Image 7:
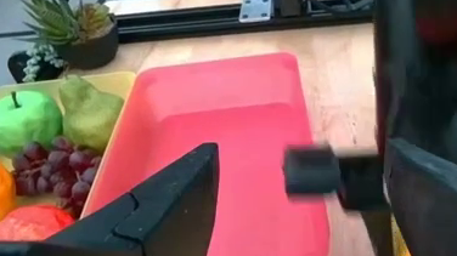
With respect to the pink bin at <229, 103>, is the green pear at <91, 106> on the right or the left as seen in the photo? left
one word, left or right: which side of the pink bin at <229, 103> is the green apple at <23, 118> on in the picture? left
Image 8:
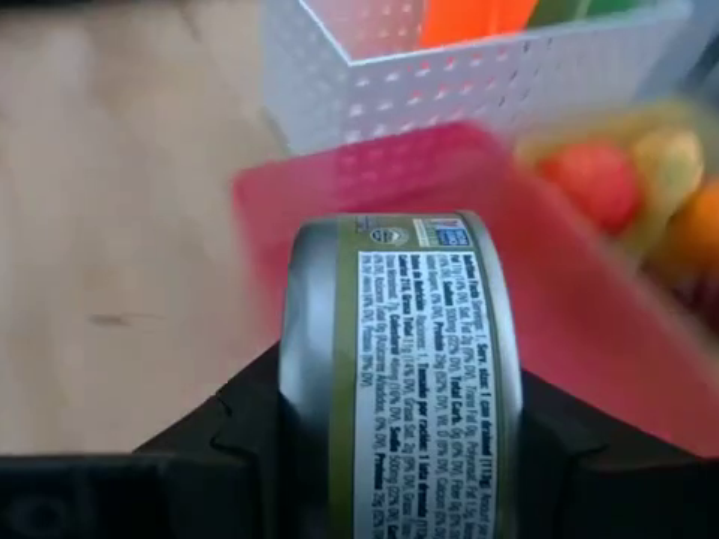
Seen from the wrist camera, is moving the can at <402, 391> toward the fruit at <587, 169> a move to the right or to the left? right
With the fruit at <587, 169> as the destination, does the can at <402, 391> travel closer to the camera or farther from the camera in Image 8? farther
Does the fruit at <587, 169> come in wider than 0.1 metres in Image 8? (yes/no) No
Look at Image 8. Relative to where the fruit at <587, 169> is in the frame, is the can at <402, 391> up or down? down
